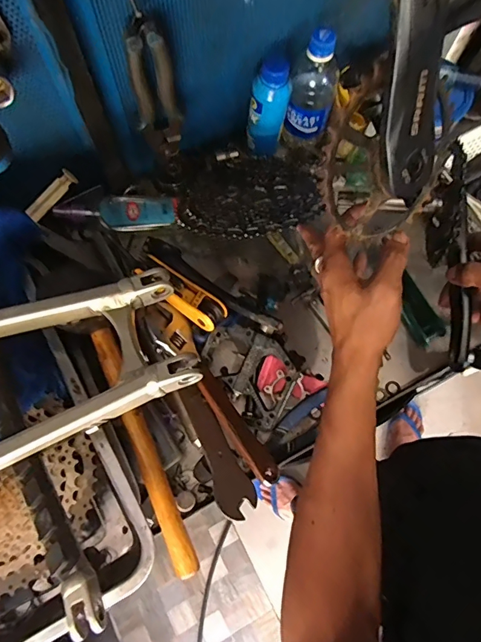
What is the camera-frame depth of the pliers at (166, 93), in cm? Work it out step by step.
Edge pixels: (139, 12), (168, 159)
Actual size across the line of sight ≈ 16.9 cm
Apparent size = √((168 - 139)² + (159 - 12)²) = 150 px
Focal length ≈ 430 px
Distance = focal length × actual size / apparent size = 430 × 16.9 / 150 = 48.4 cm
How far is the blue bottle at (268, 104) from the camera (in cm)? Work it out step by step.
Edge pixels: (276, 53), (261, 156)
Actual size across the line of sight ≈ 13.6 cm
Apparent size = √((276 - 261)² + (156 - 53)²) = 104 px
Distance = focal length × actual size / apparent size = 430 × 13.6 / 104 = 56.2 cm
